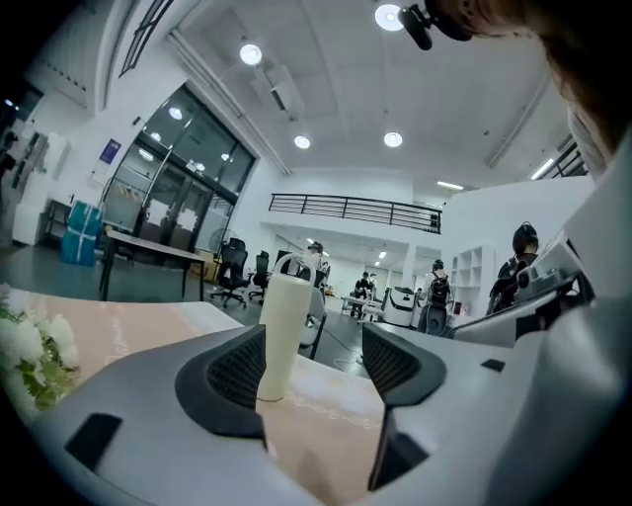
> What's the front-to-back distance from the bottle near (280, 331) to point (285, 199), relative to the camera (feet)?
17.8 feet
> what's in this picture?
A wide fisheye view from a gripper with a pale bottle between its jaws, in a large white room with desks, office chairs and several people in the background.
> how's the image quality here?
Well lit by ceiling lights, but with strong fisheye distortion, dark corners and a slightly soft background.
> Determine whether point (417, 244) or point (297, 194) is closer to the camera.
point (417, 244)
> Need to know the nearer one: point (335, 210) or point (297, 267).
point (297, 267)
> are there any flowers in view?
Yes, white ones at the left edge.
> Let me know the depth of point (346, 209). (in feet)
15.5 feet
